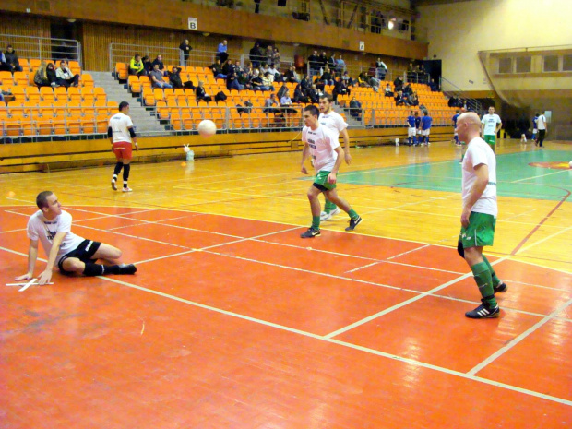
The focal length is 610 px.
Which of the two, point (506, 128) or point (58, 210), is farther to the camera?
point (506, 128)

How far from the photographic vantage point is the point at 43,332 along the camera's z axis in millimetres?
5039

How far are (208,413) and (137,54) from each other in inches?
900

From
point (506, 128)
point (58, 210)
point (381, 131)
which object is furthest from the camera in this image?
point (506, 128)

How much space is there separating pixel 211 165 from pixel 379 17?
26129 mm

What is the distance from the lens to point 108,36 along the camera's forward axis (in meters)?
26.2

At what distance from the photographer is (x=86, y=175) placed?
1698cm

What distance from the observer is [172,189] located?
45.9ft

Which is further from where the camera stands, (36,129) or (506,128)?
(506,128)

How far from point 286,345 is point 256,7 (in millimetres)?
30405

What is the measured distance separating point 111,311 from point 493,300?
3.44 metres

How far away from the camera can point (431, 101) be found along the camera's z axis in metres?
41.0

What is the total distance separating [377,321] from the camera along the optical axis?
5.33m

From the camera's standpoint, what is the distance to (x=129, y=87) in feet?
76.8

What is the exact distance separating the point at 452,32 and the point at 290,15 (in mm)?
14204

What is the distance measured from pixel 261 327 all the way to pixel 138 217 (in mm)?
5816

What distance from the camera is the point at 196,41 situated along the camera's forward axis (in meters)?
30.2

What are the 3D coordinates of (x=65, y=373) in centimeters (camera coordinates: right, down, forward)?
(-153, 110, 423)

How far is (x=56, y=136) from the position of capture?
60.8 feet

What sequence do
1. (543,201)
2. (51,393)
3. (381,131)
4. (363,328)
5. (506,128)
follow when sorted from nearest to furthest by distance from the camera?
(51,393)
(363,328)
(543,201)
(381,131)
(506,128)

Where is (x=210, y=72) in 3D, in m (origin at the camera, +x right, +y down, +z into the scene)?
(-3.41, -6.45, 27.66)

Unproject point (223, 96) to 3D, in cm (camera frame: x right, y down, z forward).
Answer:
(-256, -485, 2502)
